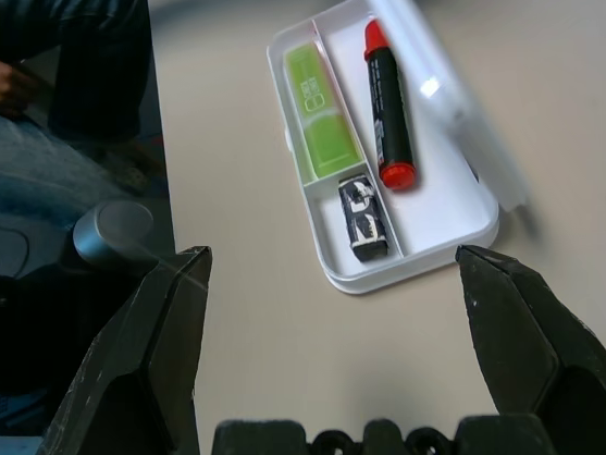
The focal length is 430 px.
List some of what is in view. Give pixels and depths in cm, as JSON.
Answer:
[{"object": "stubby black-and-white patterned block", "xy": [363, 218], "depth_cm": 21.1}, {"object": "round red-and-black marker", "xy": [388, 108], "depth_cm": 23.6}, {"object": "flat light-green stick", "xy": [314, 96], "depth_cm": 26.7}]

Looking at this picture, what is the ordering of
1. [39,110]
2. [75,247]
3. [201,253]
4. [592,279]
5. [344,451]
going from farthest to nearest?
[39,110] > [75,247] > [592,279] > [201,253] > [344,451]

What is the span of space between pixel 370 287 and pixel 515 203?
0.073 m

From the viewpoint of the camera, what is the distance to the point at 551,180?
195 mm

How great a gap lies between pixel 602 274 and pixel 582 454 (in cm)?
12.3

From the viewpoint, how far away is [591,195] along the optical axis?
0.186 meters

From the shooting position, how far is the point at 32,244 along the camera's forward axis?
4.896ft

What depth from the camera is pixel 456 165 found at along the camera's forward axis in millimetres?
218

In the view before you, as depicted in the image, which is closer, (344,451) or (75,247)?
(344,451)

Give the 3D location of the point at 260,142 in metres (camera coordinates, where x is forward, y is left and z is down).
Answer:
(0.279, 0.028, -0.055)

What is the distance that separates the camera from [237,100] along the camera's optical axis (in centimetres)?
30.6

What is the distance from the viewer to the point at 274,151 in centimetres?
27.0

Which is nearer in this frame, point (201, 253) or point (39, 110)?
point (201, 253)

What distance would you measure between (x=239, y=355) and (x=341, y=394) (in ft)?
0.181

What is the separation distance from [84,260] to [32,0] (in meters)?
0.523

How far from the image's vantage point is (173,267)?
0.102m

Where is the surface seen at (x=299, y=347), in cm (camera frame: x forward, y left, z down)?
(20.1, 0.2, 5.7)

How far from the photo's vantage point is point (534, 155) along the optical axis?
0.668 feet
